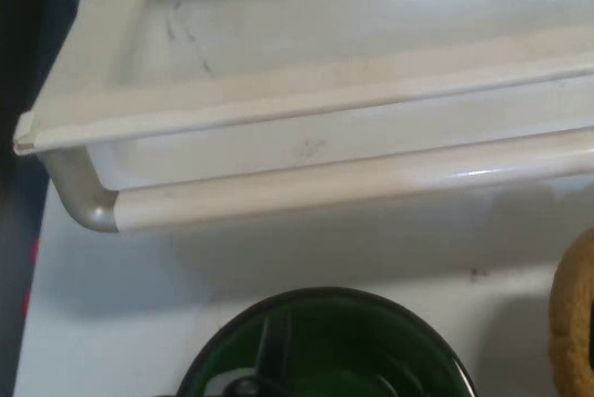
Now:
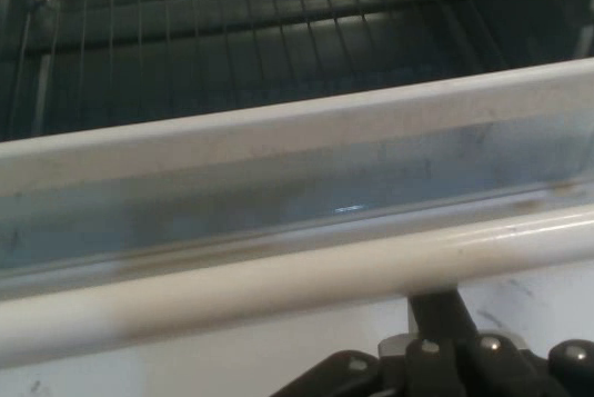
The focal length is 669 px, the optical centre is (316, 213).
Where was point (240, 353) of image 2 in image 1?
out of view
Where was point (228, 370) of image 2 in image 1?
out of view
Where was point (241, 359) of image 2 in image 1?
out of view
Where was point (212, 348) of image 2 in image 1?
out of view
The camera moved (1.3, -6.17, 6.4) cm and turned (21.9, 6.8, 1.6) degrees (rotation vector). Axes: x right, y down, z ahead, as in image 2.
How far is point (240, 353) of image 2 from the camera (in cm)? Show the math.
Match in image 1: out of view, so can't triangulate
Depth by eye ≈ 42.5 cm
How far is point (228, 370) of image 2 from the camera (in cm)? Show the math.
Match in image 1: out of view, so can't triangulate
Depth by eye ≈ 41.7 cm
